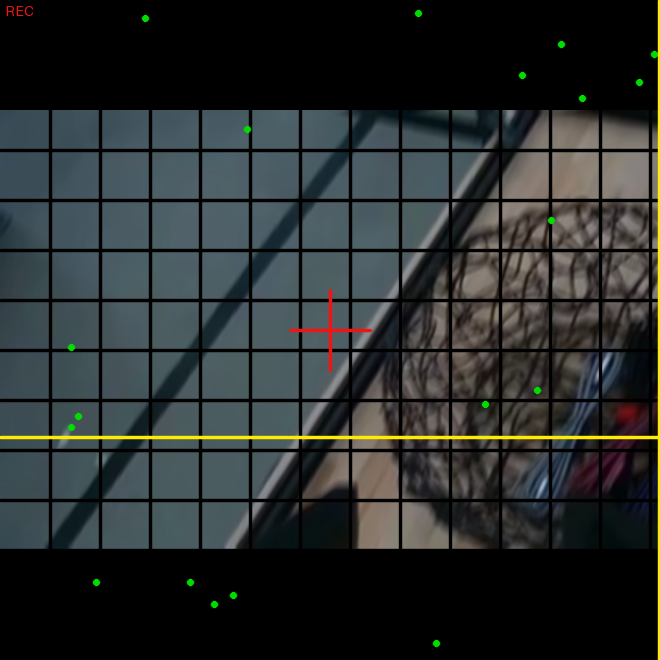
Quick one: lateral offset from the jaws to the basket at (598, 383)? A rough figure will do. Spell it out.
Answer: right by fifteen centimetres
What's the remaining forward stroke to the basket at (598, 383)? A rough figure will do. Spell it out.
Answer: forty centimetres
